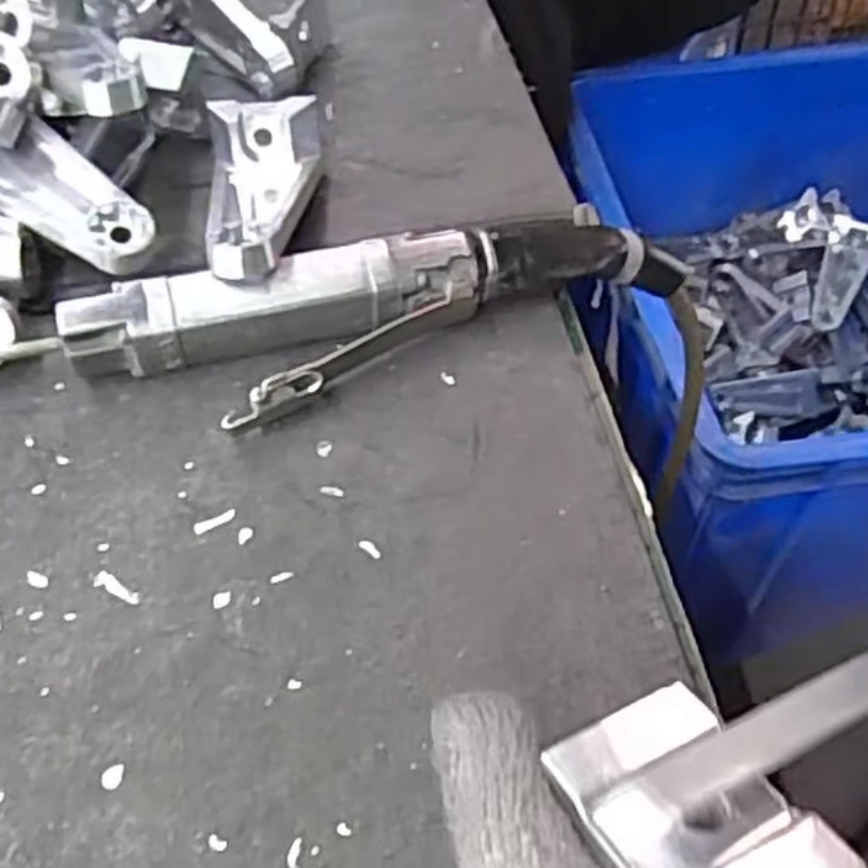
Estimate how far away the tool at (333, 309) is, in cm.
33.6
